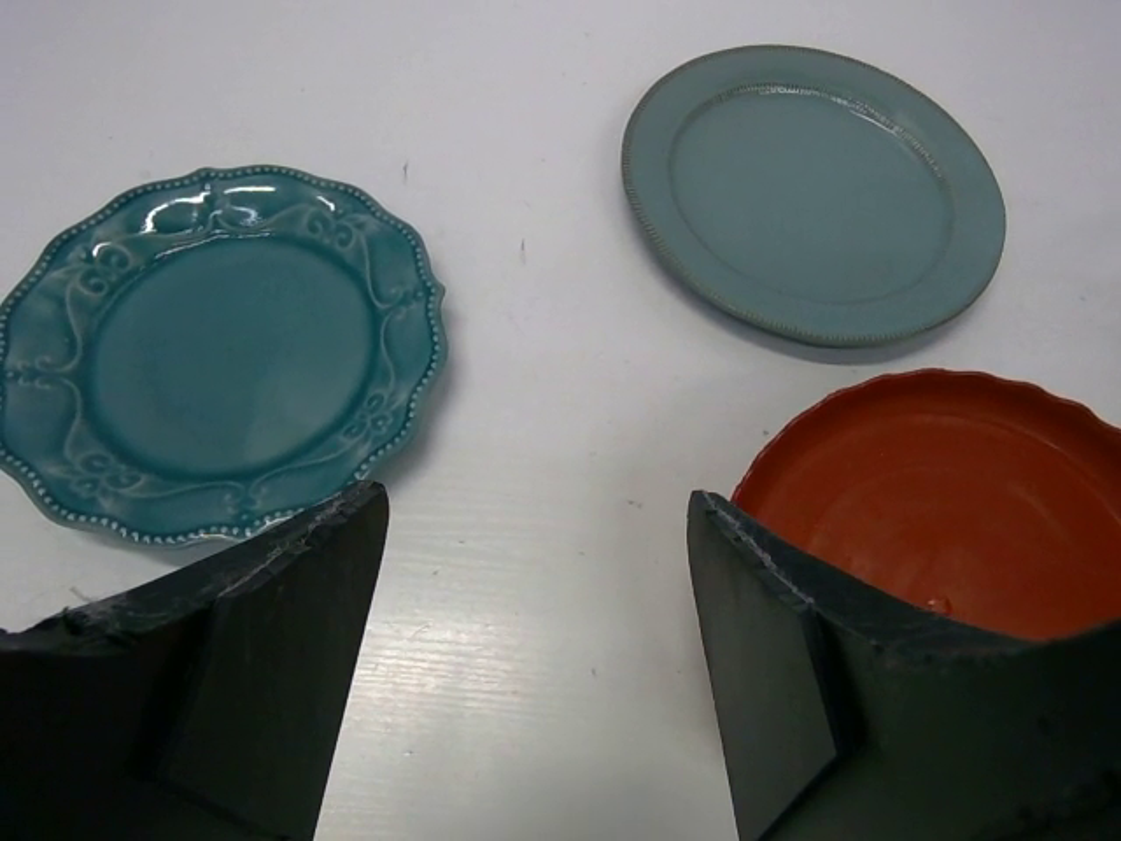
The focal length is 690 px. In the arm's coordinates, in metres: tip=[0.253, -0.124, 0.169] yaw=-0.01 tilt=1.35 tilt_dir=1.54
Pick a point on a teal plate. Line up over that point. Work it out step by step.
Teal plate: at (803, 188)
Spot straight below the gripper: (504, 634)
Error right in the image ~ 0.159 m
Error up in the image ~ 0.252 m
Image right, in the arm's axes = (cos(yaw), sin(yaw)) = (cos(-0.01), sin(-0.01)) = (1.000, -0.010)
Image up, in the arm's axes = (-sin(yaw), cos(yaw)) = (0.010, 1.000)
Move = error right * image right + error up * image up = 0.159 * (1.000, -0.010) + 0.252 * (0.010, 1.000) = (0.162, 0.250) m
New position = tip + move = (0.253, -0.124) + (0.162, 0.250) = (0.415, 0.126) m
Distance to move = sqrt(0.162**2 + 0.250**2) = 0.298 m
Already lined up (within 0.02 m)? 0.298 >= 0.02, so no
